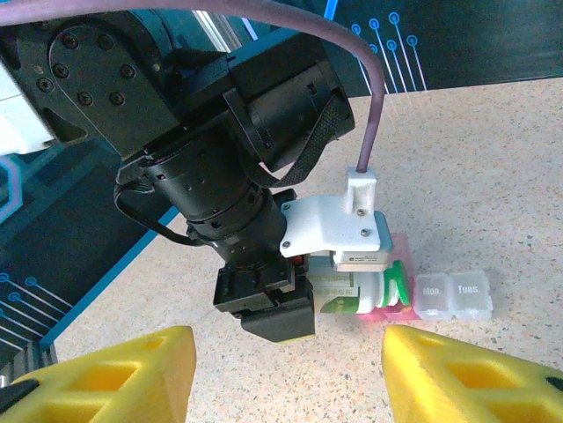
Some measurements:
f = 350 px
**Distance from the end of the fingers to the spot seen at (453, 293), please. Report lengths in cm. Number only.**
24.3

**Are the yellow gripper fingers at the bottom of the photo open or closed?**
The gripper is open, with a wide gap between its two fingers.

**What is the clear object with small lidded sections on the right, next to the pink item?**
It looks like part of a pill organizer, with days of the week marked on its lids.

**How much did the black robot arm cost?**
I can't tell the robot arm's price from the photo.

